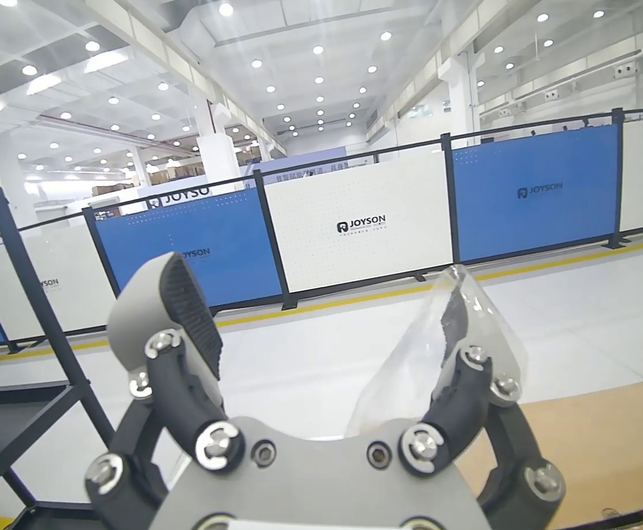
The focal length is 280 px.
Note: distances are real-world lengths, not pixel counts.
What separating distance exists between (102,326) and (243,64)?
6.198m

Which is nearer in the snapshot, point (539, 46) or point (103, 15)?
point (103, 15)

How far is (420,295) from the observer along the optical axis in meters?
2.149

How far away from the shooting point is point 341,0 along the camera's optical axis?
476.0 centimetres

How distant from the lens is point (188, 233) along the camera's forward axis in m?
2.235

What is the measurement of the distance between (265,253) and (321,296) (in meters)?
0.631

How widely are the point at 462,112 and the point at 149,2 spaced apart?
611.2cm

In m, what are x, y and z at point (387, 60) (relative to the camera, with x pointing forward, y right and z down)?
(6.682, 1.651, -5.138)

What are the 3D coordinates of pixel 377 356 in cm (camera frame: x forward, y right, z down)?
(156.8, 31.8, 51.9)

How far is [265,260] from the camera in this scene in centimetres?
230.9

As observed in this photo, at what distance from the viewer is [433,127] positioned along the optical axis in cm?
712.6

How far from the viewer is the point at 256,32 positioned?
17.045 ft

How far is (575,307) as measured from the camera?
1607 mm

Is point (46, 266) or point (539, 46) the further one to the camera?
point (539, 46)

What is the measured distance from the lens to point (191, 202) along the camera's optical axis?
2173 millimetres

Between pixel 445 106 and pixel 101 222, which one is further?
pixel 445 106

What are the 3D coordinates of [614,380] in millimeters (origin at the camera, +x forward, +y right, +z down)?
(1072, 1249, 497)

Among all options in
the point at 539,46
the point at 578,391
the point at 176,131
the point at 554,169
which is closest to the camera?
the point at 578,391

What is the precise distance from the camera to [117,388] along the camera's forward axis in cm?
168.9

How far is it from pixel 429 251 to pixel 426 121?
6287 mm

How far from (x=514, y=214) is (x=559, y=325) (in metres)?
1.062

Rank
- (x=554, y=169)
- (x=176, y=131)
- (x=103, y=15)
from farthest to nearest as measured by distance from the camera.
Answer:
(x=176, y=131) > (x=103, y=15) > (x=554, y=169)

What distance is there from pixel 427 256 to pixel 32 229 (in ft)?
11.902
